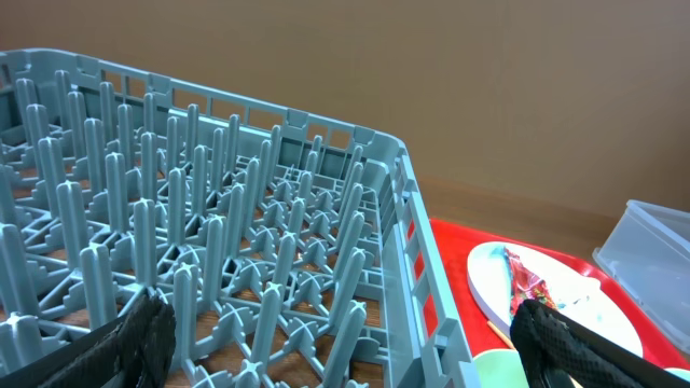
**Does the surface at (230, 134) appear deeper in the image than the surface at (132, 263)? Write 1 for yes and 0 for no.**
1

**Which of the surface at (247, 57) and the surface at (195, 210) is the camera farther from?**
The surface at (247, 57).

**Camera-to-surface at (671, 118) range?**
62.0cm.

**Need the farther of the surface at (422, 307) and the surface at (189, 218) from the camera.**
The surface at (189, 218).

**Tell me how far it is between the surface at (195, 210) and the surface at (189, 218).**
1.0cm.

